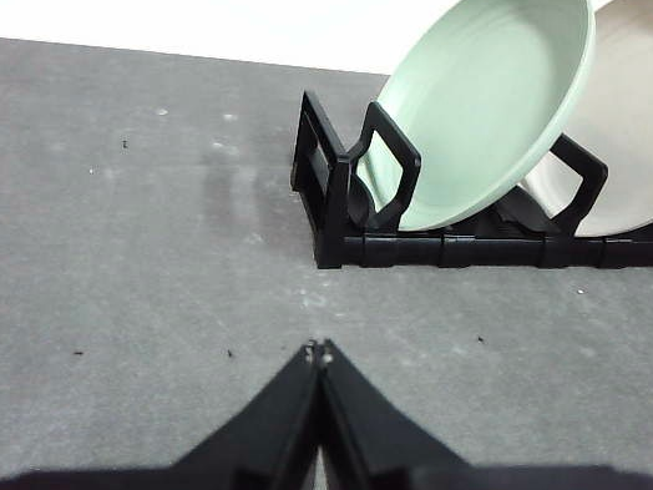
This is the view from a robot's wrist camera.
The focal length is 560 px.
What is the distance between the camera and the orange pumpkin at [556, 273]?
I can't find the orange pumpkin in this picture.

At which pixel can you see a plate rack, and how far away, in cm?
[457, 247], 38.9 cm

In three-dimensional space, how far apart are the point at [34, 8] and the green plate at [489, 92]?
53.3 cm.

